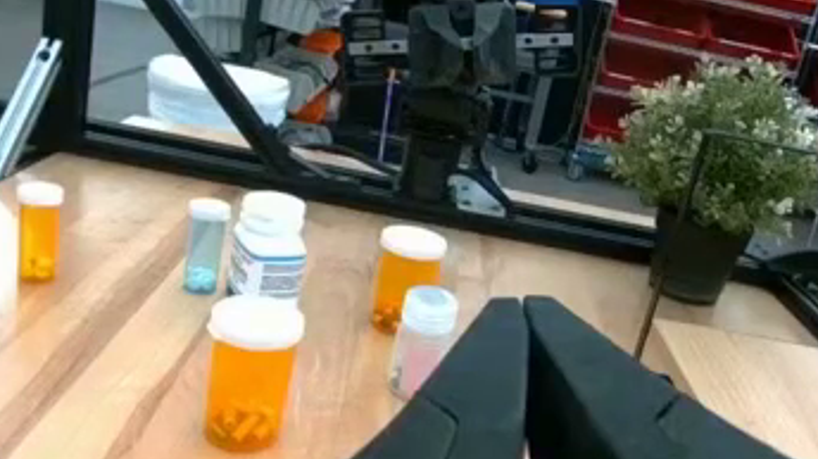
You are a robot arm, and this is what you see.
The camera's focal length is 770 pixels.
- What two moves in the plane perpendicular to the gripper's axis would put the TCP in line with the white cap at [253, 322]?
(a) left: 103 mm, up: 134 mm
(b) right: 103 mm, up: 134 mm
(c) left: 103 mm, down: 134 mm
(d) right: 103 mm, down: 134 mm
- (c)
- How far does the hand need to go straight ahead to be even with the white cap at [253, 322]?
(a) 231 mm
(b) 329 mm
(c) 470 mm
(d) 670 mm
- (a)
